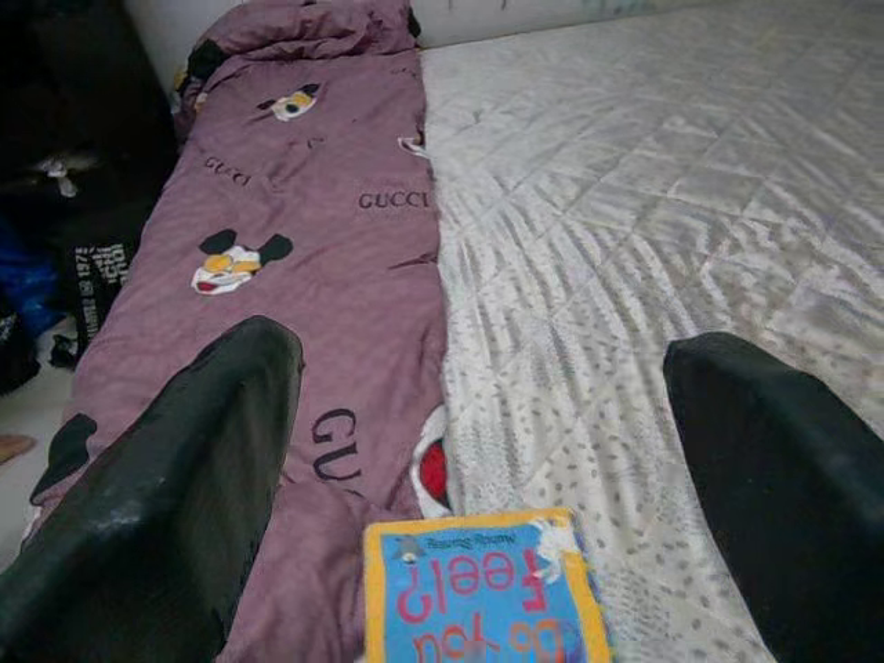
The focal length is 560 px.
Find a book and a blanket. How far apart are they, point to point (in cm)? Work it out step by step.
Book: pixel (477, 596), depth ≈ 39.8 cm
Blanket: pixel (305, 249), depth ≈ 73.6 cm
Gap in the image plane ≈ 35.8 cm
Depth gap = 73.6 - 39.8 = 33.8 cm
Distance = sqrt(gap in the image plane^2 + depth gap^2) = sqrt(35.8^2 + 33.8^2) = 49.2 cm
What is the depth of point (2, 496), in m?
1.006
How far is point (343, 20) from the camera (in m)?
1.148
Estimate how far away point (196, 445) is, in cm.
6.3
